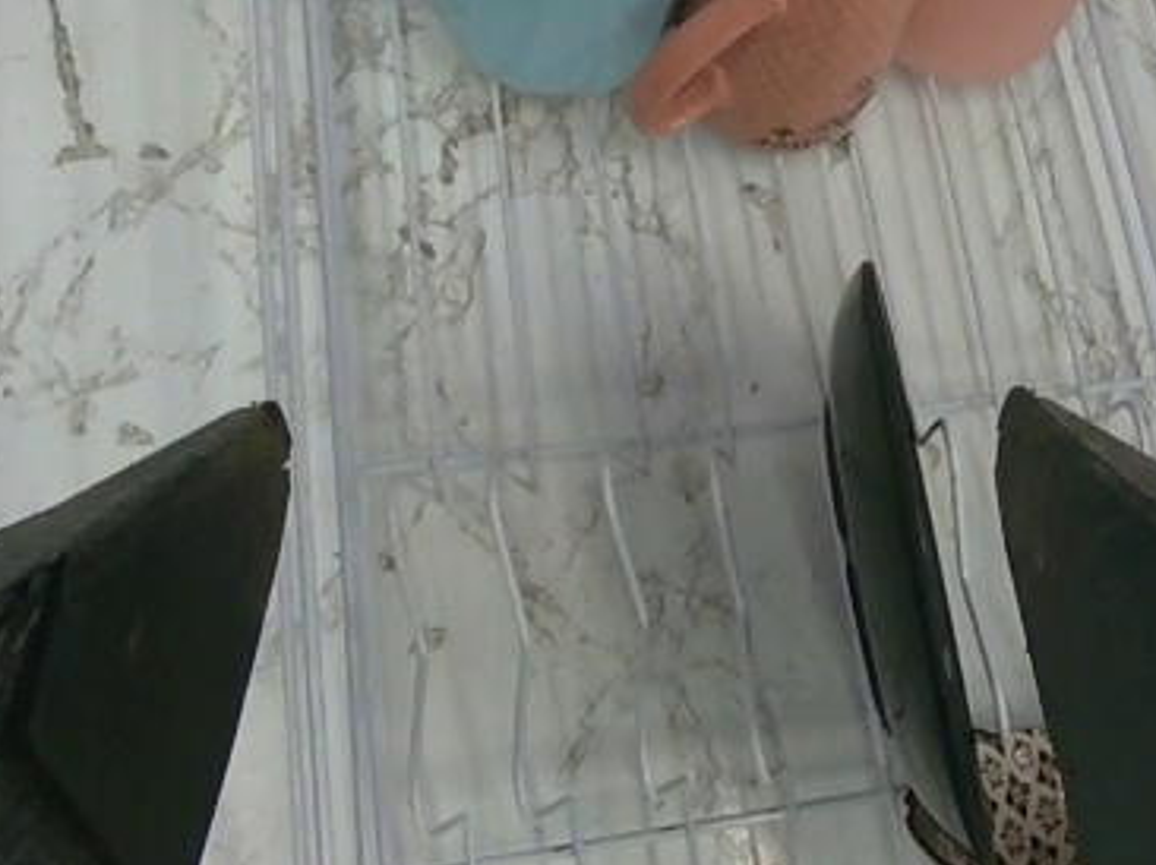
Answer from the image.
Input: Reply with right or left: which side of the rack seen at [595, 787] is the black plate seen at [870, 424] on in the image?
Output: right
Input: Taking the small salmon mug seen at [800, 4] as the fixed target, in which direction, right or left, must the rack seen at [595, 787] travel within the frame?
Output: right
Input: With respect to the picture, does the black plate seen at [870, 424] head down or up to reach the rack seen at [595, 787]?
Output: down
